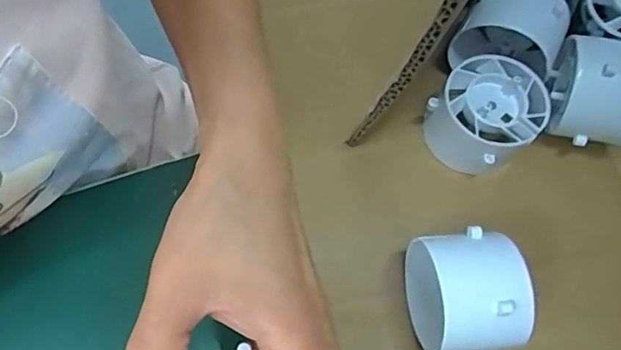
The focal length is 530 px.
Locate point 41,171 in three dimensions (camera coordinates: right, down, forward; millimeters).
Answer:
(-113, -2, 214)

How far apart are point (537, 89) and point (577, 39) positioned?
0.104 ft

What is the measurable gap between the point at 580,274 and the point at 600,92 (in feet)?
0.28

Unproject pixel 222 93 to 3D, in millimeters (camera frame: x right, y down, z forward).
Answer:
(-37, -33, 216)

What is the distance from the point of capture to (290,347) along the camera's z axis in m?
0.16

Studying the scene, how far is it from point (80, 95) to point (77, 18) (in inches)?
1.24

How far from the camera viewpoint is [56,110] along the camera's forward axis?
0.20 meters

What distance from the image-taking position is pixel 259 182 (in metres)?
0.19

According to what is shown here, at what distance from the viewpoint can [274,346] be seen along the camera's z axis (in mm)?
167

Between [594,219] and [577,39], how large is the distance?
0.291ft

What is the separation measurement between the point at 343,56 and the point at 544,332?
210 mm

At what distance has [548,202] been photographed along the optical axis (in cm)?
28.0

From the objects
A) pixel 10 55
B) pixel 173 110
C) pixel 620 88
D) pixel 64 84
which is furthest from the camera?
pixel 173 110

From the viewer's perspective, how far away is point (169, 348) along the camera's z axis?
0.17 meters

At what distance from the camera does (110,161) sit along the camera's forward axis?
0.28 m

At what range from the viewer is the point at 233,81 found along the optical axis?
219mm

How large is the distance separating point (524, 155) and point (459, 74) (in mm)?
59

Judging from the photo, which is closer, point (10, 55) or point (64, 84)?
point (10, 55)

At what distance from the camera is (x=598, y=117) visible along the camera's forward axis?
0.26m

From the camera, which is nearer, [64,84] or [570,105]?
[64,84]

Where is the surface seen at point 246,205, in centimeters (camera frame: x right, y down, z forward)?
(-2.3, 1.1, 18.6)

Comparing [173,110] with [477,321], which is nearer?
[477,321]

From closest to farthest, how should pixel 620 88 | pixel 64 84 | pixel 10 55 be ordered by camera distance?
pixel 10 55 → pixel 64 84 → pixel 620 88
